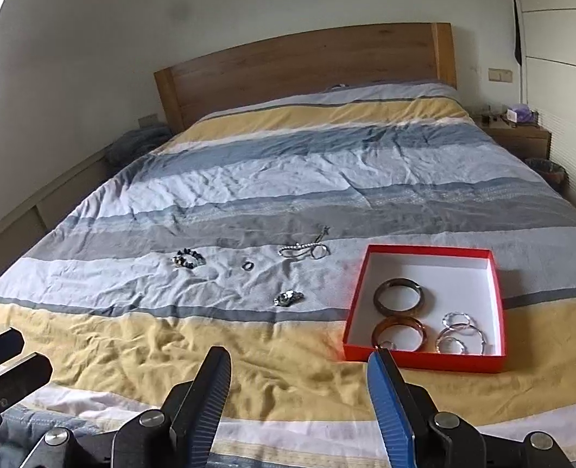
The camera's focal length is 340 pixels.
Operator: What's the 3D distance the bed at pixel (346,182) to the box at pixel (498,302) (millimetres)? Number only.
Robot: 554
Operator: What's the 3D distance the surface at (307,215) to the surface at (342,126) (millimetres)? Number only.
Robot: 818
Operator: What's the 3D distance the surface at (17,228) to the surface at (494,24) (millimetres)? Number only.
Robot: 2987
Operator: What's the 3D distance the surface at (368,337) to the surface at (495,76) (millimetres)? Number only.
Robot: 2055
